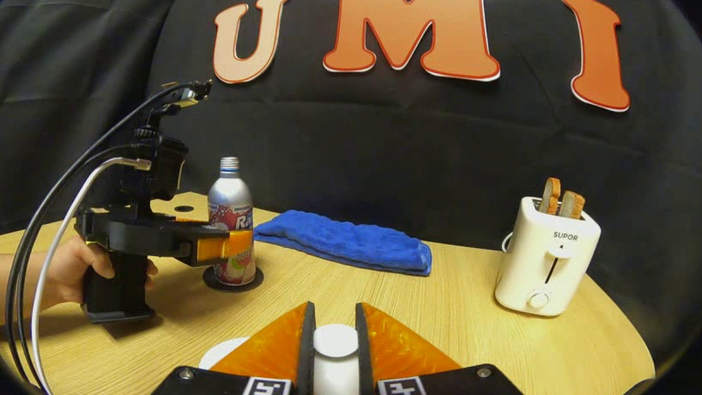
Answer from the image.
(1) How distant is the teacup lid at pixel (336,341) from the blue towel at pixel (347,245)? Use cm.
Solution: 38.1 cm.
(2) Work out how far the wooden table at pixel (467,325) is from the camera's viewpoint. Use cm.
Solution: 30.0 cm.
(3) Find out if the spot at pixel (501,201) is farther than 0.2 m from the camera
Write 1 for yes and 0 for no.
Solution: 1
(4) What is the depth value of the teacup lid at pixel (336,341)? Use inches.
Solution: 4.5 in.
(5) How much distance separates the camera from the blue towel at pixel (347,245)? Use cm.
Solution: 49.4 cm.
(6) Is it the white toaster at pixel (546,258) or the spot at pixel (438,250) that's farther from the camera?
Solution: The spot at pixel (438,250).
